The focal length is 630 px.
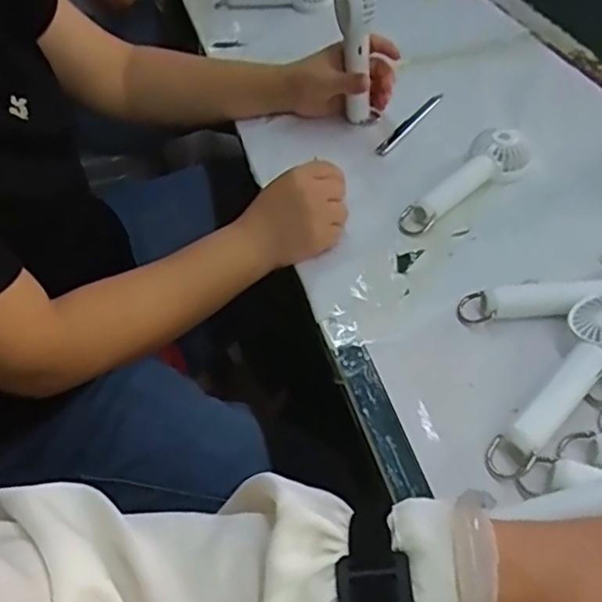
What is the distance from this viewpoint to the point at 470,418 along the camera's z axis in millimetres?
439

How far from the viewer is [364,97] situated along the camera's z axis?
665mm

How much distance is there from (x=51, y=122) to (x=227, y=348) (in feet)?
1.898

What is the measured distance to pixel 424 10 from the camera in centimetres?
90.9

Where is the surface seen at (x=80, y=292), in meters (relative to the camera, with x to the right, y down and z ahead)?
(-0.168, -0.006, 0.477)

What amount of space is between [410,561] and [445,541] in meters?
0.019

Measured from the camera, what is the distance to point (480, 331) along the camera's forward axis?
481mm

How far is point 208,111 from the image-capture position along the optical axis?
0.686 m

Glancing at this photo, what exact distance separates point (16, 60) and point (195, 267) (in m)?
0.290

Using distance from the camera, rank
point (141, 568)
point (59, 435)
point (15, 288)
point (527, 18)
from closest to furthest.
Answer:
point (141, 568) < point (15, 288) < point (59, 435) < point (527, 18)

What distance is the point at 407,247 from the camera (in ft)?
1.780

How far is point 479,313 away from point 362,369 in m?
0.101

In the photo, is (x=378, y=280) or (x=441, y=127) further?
(x=441, y=127)

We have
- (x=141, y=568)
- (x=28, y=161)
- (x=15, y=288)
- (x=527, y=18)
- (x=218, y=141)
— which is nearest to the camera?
(x=141, y=568)

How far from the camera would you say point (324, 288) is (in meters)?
0.516

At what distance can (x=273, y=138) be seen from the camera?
677 mm

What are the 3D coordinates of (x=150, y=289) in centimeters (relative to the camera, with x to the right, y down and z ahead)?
(-11.5, -0.9, 48.0)

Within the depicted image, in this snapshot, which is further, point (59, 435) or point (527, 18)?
point (527, 18)

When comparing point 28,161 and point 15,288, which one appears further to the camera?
point 28,161

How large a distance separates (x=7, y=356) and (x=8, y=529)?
0.165 meters

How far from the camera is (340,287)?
20.33 inches

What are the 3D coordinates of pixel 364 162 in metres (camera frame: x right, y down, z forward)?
(0.064, -0.140, 0.630)

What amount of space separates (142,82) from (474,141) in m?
0.348
